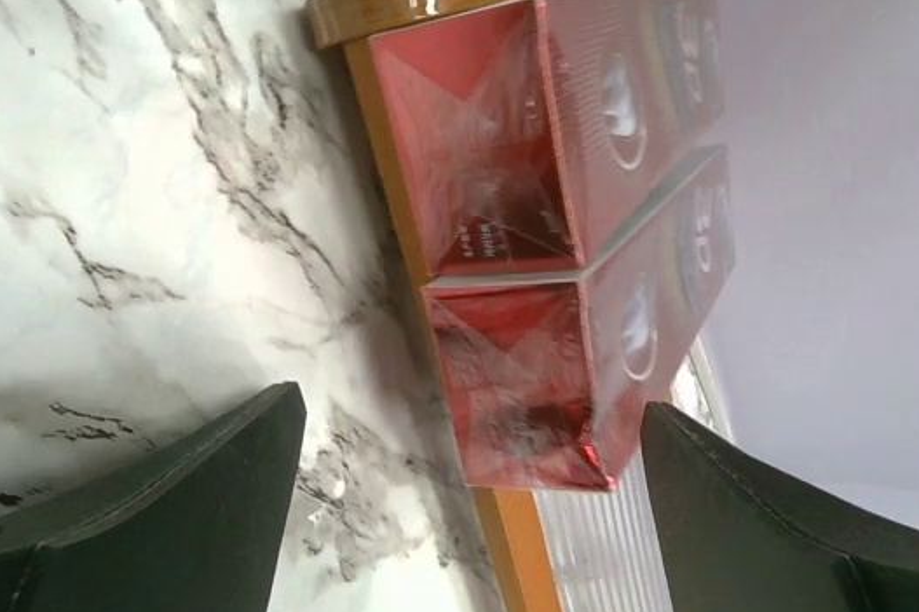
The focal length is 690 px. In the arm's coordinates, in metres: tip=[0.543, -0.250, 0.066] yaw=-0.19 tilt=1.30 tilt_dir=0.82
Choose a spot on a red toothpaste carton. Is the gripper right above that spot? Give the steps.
Red toothpaste carton: pixel (539, 114)
Spot straight below the gripper: (317, 418)
Offset right in the image ≈ -0.007 m (measured in the arm's xy plane; from this camera angle, the point appears right of the landing spot)
Offset up in the image ≈ 0.063 m
Image right, in the arm's axes = (cos(yaw), sin(yaw)) = (cos(-0.19), sin(-0.19)) = (0.982, -0.189)
Image up, in the arm's axes = (-sin(yaw), cos(yaw)) = (0.189, 0.982)
Move = offset right × image right + offset up × image up = -0.007 × (0.982, -0.189) + 0.063 × (0.189, 0.982) = (0.005, 0.063) m
Goal = tip + move = (0.543, -0.250) + (0.005, 0.063) = (0.548, -0.187) m
Length of the move = √(0.005² + 0.063²) = 0.063 m
Lined up (within 0.02 m)? 0.063 ≥ 0.02, so no
